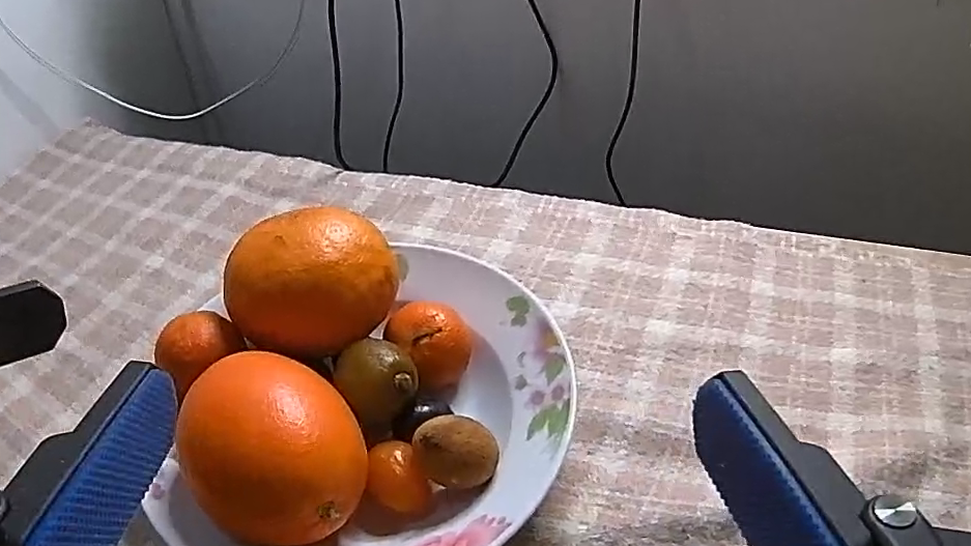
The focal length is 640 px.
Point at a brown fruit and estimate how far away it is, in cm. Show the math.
Location: (457, 452)
Opposite edges: (418, 457), (499, 447)
Size in pixels = sqrt((499 - 418)^2 + (457 - 447)^2) = 82 px
True size ≈ 2.8 cm
Depth = focal length * true size / size in pixels = 640 * 2.8 / 82 = 21.9 cm
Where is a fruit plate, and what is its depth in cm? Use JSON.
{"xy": [520, 377], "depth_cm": 24.3}
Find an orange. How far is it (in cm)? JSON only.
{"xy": [273, 452], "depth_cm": 18.1}
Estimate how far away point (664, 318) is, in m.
0.29
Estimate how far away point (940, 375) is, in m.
0.22
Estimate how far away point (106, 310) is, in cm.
33.9
